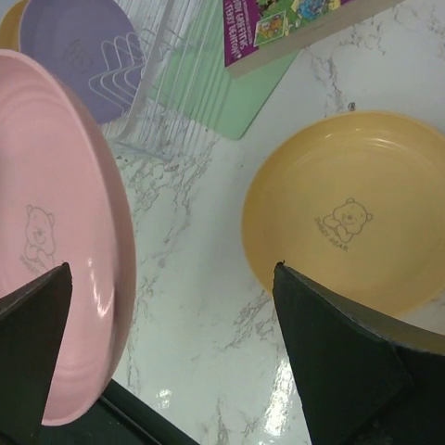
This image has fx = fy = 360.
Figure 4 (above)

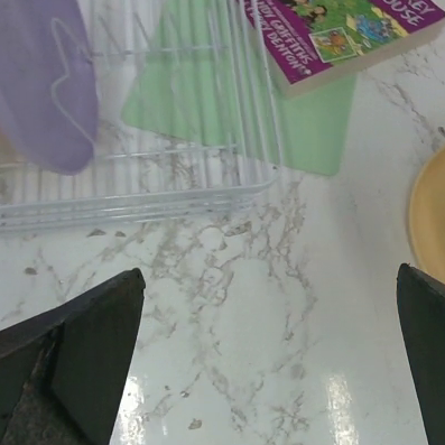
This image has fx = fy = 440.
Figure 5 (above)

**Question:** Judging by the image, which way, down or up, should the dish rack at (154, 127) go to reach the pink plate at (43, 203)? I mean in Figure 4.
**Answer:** Down

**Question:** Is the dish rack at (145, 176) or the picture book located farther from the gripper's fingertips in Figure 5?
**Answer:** The picture book

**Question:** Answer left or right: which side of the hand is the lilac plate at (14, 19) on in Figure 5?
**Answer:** Left

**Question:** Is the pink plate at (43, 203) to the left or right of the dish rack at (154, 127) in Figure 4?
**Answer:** Left

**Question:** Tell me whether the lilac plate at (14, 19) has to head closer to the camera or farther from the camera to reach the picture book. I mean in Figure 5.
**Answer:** Farther

